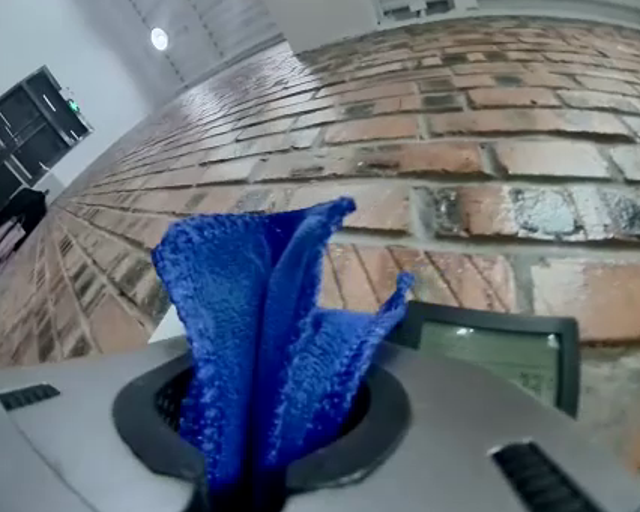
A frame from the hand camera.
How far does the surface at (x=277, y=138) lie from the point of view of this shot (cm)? about 29.9 centimeters
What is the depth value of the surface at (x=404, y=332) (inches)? about 4.2 inches
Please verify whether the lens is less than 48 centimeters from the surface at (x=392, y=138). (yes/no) yes
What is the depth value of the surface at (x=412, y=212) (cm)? about 15.5 centimeters
